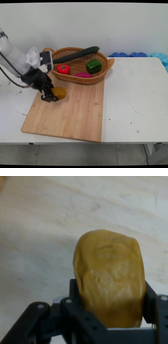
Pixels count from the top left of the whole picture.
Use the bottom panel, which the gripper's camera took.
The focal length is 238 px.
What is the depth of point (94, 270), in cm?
15.8
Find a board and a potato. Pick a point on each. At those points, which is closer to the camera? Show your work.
Board: pixel (60, 239), depth ≈ 27.7 cm
Potato: pixel (110, 277), depth ≈ 15.6 cm
Depths: 15.6 < 27.7
Answer: potato
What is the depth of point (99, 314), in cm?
15.3
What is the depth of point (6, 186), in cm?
28.5
